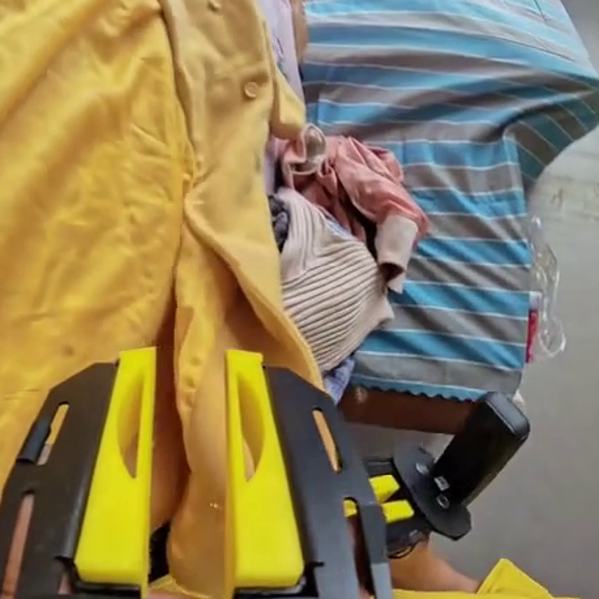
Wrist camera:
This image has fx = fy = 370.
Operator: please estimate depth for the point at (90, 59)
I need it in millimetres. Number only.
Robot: 209
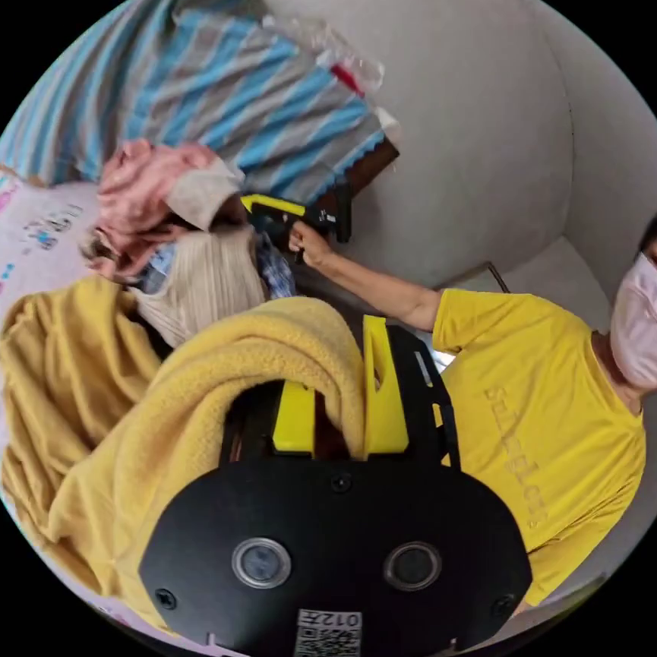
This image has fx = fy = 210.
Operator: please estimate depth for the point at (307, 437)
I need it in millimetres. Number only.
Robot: 65
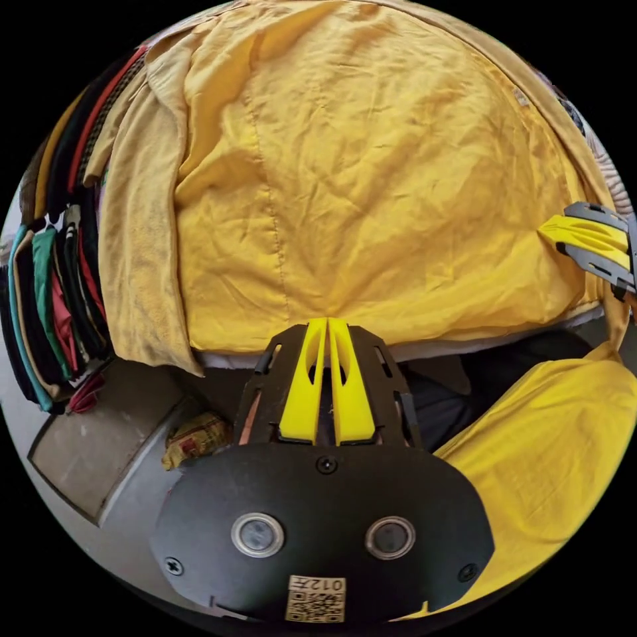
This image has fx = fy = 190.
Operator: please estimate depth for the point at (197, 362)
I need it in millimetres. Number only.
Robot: 209
